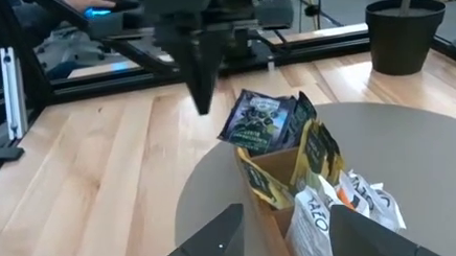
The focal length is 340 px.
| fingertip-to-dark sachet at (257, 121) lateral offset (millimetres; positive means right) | -12 |
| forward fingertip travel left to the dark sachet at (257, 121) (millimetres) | 233 |
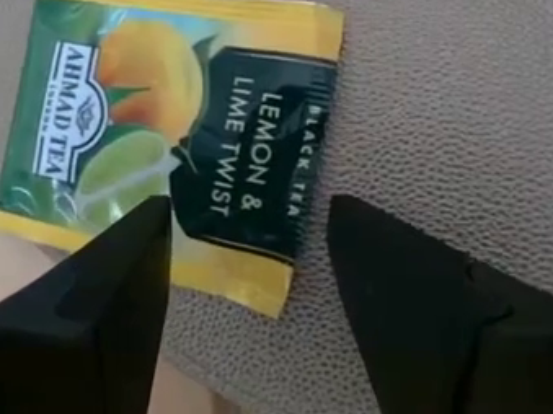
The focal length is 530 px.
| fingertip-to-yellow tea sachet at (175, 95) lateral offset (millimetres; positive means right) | -17 |
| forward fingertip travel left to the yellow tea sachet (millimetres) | 13 |
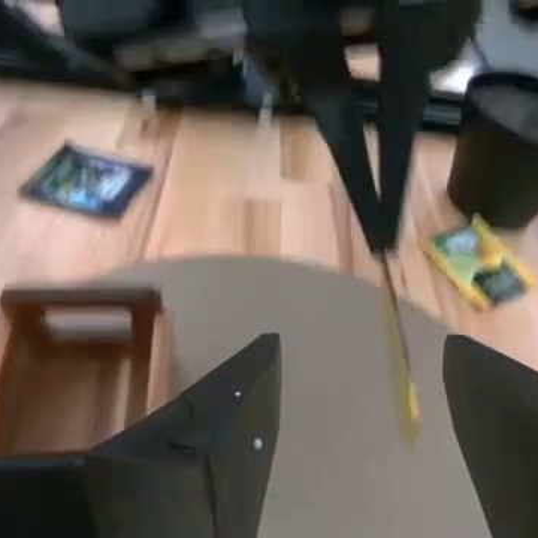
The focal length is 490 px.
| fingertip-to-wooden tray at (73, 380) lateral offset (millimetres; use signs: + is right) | -143 |
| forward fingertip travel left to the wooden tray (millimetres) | 124 |
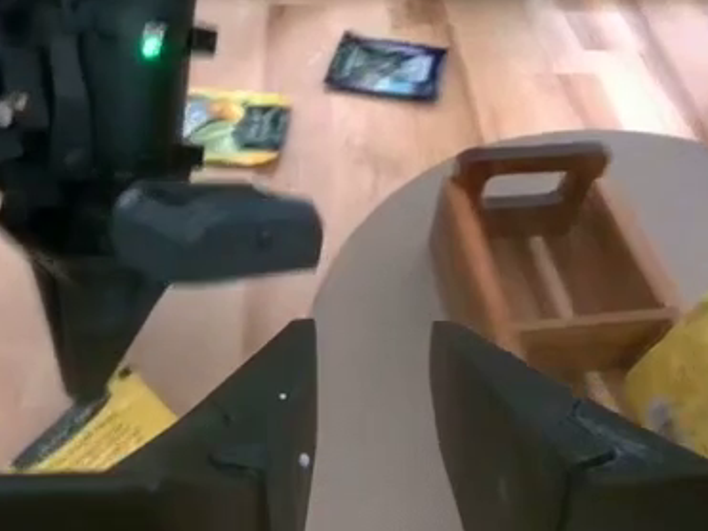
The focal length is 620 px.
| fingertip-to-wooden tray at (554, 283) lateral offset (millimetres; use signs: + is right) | 100 |
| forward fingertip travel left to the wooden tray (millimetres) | 177 |
